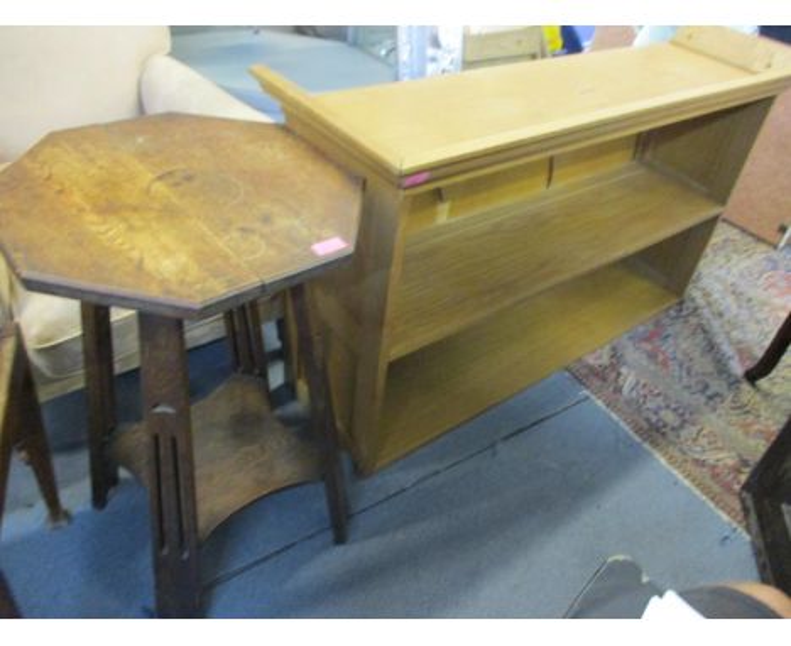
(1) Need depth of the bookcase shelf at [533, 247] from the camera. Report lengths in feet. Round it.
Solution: 8 ft
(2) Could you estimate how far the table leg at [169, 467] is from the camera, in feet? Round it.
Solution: 5 ft
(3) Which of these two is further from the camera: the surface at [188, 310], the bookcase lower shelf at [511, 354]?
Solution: the bookcase lower shelf at [511, 354]
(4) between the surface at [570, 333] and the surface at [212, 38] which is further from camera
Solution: the surface at [212, 38]
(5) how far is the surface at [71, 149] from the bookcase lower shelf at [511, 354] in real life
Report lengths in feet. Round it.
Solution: 4 ft
